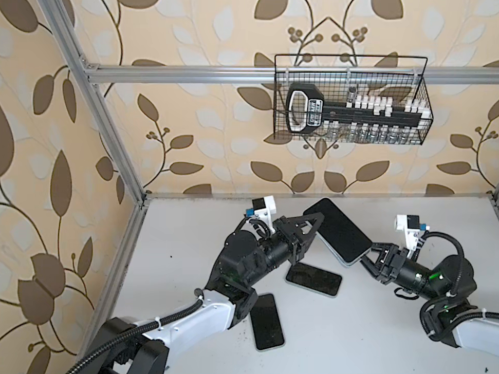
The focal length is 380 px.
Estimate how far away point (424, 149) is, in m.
1.124
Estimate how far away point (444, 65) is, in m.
0.926
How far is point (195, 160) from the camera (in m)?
1.152
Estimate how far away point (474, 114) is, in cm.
103.4
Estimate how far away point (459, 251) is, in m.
0.646
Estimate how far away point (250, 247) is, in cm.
63.0
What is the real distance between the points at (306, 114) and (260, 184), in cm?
40.8
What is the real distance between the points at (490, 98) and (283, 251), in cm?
71.9
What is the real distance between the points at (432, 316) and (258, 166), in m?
0.706
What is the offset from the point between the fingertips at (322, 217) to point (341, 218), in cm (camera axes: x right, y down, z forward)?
3.7, 0.1, -0.4
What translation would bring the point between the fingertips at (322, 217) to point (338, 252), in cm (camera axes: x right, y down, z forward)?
2.6, 6.9, -4.3
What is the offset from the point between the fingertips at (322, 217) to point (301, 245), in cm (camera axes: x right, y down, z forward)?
-4.3, 5.5, -5.2
